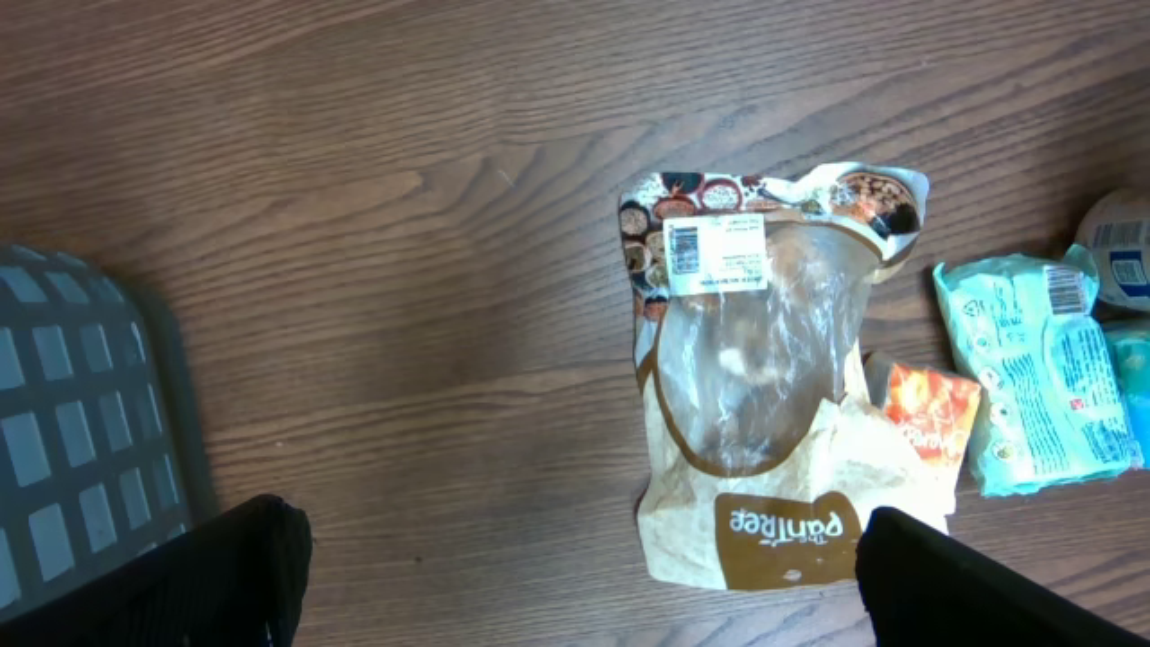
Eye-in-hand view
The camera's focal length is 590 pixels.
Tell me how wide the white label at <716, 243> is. 0.047 m
